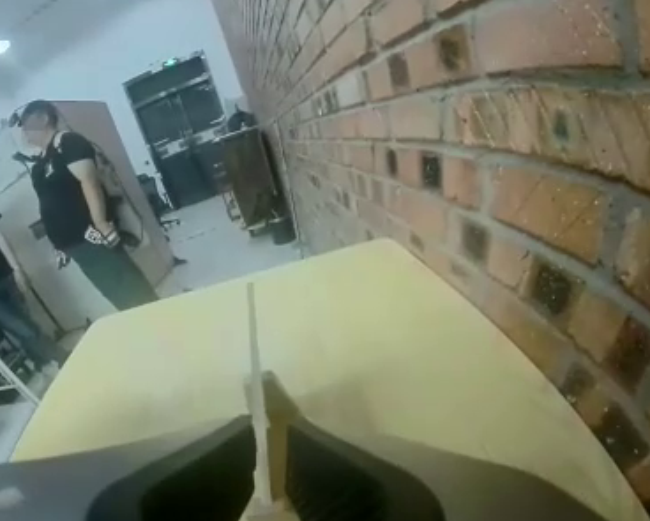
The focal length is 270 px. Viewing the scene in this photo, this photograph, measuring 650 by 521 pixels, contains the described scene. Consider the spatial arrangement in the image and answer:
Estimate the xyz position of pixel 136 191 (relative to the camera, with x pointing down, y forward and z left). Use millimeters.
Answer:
(-687, 2085, 1716)

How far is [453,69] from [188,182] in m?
5.459

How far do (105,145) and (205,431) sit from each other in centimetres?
261.1

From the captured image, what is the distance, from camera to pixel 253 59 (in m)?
1.445

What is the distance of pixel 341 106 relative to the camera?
0.502m

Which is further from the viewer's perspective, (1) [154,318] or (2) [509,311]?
(1) [154,318]

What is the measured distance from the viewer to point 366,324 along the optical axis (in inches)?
12.06

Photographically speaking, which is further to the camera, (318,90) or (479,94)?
(318,90)

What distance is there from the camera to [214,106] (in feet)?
14.392

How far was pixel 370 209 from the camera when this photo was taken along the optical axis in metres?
0.545

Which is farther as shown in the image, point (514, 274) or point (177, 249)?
point (177, 249)

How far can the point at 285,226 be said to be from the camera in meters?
2.422

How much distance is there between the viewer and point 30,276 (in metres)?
1.386

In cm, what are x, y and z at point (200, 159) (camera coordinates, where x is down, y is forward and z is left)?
(-199.5, 465.5, 232.0)

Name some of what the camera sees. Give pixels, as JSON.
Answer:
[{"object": "card", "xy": [251, 357]}, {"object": "small holder", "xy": [271, 514]}]

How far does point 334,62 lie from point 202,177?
5102mm

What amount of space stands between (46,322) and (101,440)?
2616 millimetres

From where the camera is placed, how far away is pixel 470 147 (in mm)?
238
